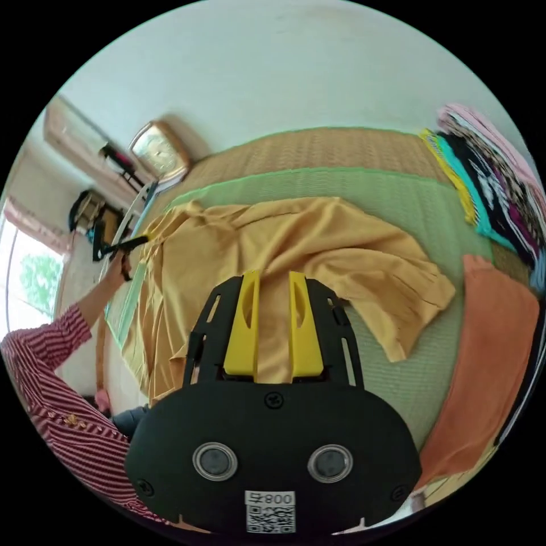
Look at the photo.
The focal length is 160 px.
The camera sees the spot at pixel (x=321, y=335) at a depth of 2.9in.
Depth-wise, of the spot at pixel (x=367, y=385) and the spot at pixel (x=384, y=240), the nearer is the spot at pixel (x=367, y=385).
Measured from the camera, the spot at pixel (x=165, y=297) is 14.3in away.
